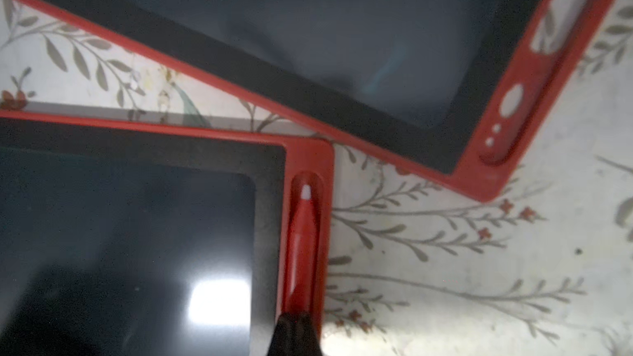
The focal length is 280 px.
<question>please estimate depth for the stylus at column 301, row 244
Tell me briefly.</question>
<answer>91 mm or so.</answer>
<question>How big is the sideways gap from the hand to the tablet at column 85, row 228, and which way? Tell me briefly.</question>
<answer>Roughly 76 mm to the left.</answer>
<question>Which one, up or down in the camera frame, makes the tool point straight at the stylus at column 301, row 244? Answer in a sentence.</question>
<answer>Nudge it up.</answer>
<question>How far back from the lens is the tablet at column 85, row 228? Tell me briefly.</question>
<answer>98 mm from the camera.</answer>
